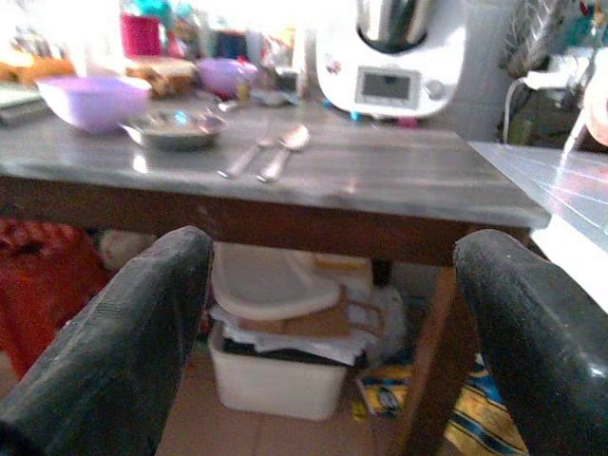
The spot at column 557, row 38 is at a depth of 79 centimetres.
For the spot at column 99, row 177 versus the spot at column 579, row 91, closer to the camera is the spot at column 99, row 177.
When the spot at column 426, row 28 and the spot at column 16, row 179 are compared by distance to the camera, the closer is the spot at column 16, row 179.
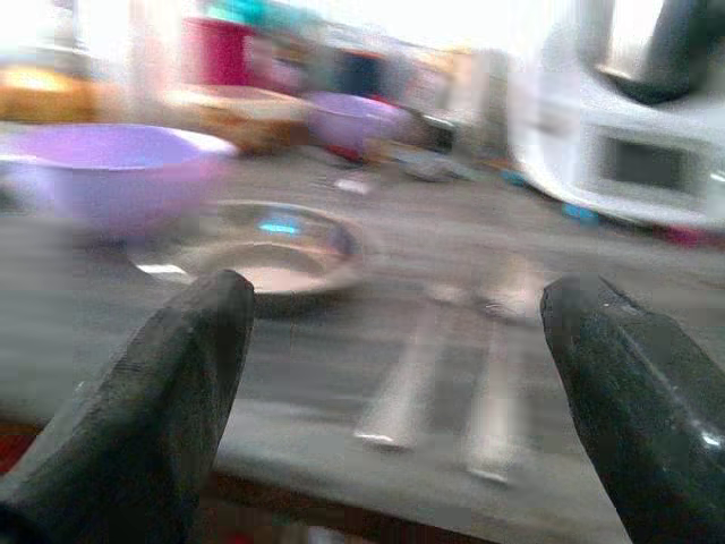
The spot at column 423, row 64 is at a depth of 67 centimetres.
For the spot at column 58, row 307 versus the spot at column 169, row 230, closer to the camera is the spot at column 58, row 307.
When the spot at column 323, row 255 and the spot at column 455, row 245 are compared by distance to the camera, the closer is the spot at column 323, row 255.
